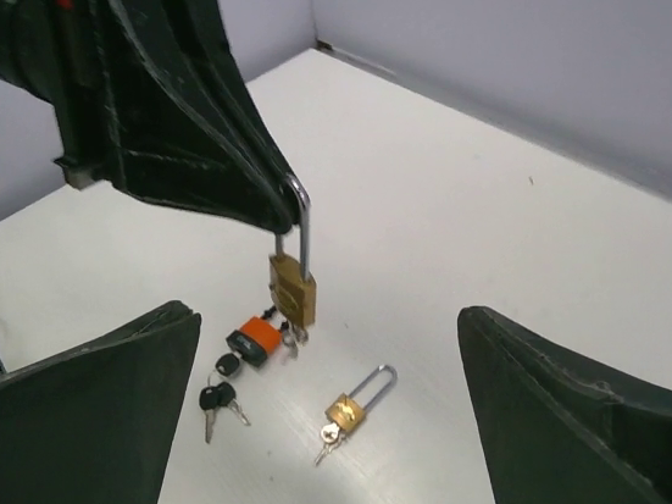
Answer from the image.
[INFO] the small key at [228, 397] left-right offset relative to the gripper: 10.4 centimeters to the left
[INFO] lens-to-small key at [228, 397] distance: 47.9 centimeters
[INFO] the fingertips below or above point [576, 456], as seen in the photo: above
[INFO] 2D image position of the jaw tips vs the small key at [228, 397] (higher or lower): higher
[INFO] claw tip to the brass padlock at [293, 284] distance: 7.9 centimeters
